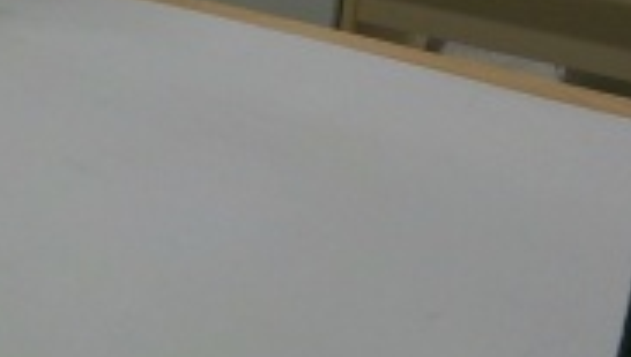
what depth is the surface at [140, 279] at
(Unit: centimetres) 23.8 cm
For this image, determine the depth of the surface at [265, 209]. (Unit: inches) 11.3 in
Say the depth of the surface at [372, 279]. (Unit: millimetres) 256 mm
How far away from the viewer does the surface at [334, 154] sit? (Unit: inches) 13.2 in
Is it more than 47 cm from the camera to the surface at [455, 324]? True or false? false
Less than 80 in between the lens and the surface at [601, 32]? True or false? true
